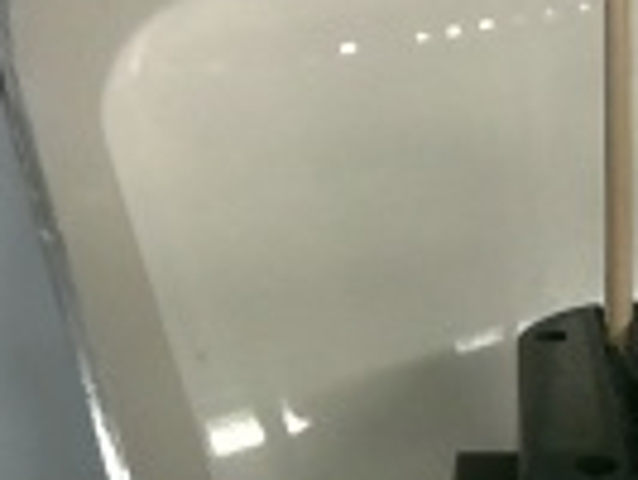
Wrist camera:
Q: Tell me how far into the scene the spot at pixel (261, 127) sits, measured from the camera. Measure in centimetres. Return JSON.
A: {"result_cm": 14.2}
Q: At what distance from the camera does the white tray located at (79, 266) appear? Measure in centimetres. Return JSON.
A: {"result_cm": 11.5}
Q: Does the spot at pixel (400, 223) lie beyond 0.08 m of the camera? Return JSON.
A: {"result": true}
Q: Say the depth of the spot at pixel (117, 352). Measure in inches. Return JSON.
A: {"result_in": 4.4}
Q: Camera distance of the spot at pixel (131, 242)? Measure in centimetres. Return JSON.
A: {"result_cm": 13.1}
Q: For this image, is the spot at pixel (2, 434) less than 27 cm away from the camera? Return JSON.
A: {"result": true}
